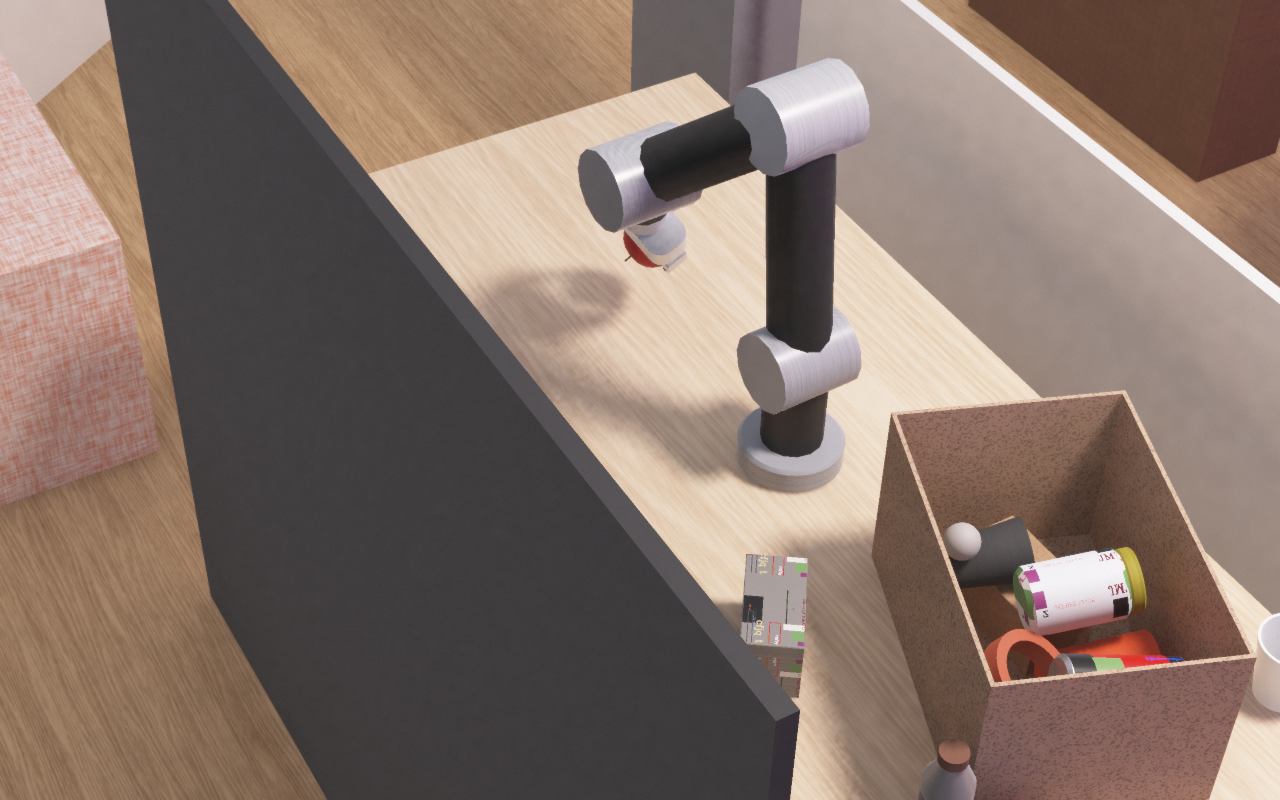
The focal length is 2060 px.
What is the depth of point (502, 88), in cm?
427.8
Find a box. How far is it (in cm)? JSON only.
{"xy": [776, 615], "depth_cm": 216.0}
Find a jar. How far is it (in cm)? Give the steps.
Pixel: (1079, 590)
Edges: (1016, 604), (1142, 577)
Size in pixels = sqrt((1142 - 1016)**2 + (604 - 577)**2) = 129 px
Real size ~ 12.9 cm
Distance from the camera = focal length * real size / size in pixels = 2060 * 12.9 / 129 = 206.0 cm
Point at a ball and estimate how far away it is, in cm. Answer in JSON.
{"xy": [962, 541], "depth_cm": 213.4}
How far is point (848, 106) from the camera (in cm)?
213.0
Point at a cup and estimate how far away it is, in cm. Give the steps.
Pixel: (996, 555)
Edges: (982, 529), (1001, 583)
Size in pixels = sqrt((1001 - 982)**2 + (583 - 529)**2) = 57 px
Real size ~ 6.0 cm
Distance from the camera = focal length * real size / size in pixels = 2060 * 6.0 / 57 = 216.8 cm
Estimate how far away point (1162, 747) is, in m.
2.020
